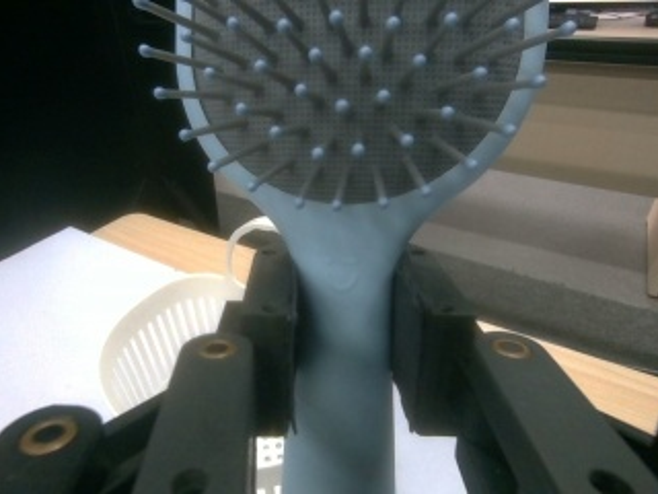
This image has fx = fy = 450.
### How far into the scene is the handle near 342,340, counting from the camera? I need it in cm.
9.1 centimetres

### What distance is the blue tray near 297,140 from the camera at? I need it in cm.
no blue tray visible

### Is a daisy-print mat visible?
no

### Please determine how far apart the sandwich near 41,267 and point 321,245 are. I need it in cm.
no sandwich visible

